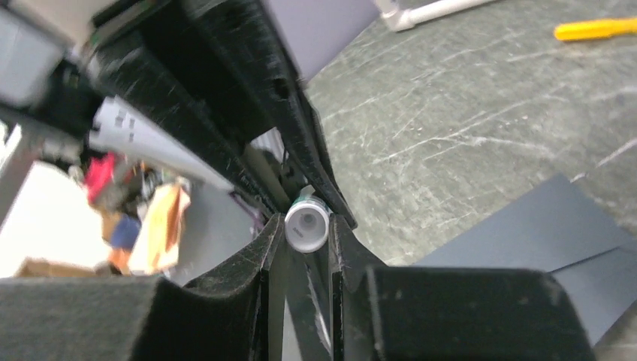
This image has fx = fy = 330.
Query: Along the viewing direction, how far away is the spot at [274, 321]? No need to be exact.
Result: 8 cm
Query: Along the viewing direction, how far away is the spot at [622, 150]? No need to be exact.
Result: 35 cm
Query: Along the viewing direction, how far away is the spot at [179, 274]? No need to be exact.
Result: 76 cm
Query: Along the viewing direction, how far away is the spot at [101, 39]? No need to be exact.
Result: 11 cm
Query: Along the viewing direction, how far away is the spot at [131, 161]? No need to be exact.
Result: 127 cm
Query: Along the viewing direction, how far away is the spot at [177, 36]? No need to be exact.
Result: 12 cm
